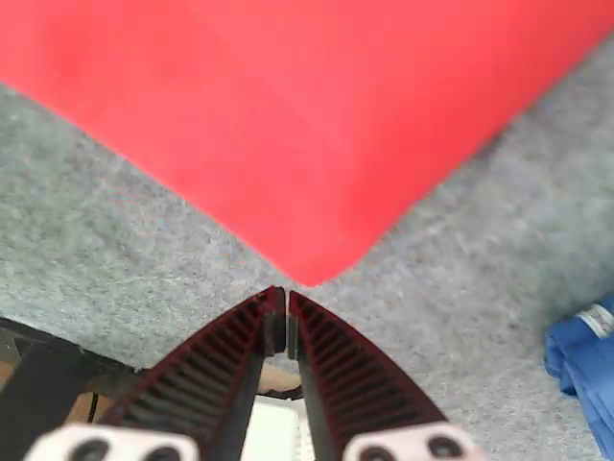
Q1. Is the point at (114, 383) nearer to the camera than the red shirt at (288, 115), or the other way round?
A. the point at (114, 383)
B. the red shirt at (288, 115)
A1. B.

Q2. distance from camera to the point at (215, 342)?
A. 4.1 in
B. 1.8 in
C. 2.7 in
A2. A.

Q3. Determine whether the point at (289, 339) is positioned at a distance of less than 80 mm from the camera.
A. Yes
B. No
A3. B.

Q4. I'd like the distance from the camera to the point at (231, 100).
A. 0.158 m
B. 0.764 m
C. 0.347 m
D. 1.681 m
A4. A.

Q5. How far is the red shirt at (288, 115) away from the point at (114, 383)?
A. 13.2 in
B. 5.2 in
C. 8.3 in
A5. C.

